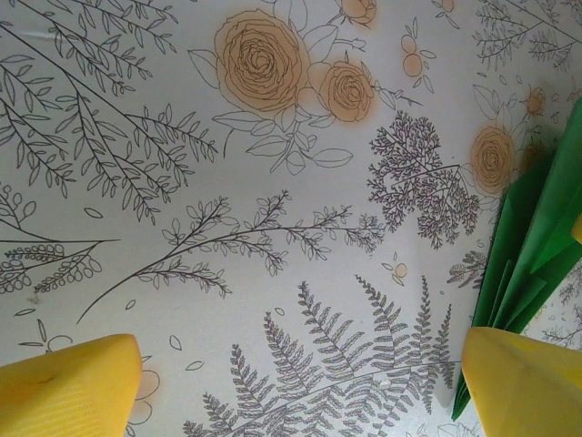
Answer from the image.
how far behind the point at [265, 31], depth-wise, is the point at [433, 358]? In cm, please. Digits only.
5.3

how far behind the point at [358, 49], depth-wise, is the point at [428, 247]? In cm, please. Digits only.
2.7

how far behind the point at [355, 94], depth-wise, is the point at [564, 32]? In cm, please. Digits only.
7.1

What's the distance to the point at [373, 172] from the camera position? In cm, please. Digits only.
16.8

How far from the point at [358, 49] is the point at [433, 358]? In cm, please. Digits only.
16.4

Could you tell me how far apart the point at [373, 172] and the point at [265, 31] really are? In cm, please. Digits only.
7.7

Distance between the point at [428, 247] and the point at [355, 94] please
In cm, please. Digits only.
8.8

